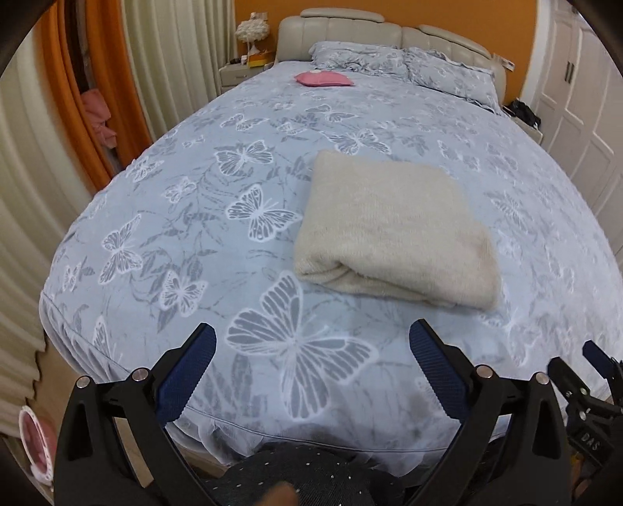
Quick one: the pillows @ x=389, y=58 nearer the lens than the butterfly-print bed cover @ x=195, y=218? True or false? false
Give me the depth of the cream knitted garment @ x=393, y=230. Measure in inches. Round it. approximately 9 in
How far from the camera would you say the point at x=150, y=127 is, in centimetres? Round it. approximately 101 cm
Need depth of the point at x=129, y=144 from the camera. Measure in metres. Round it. approximately 0.94 m
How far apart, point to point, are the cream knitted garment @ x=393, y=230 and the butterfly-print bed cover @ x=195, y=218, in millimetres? approximately 289 mm
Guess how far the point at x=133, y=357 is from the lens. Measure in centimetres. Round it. approximately 21 cm
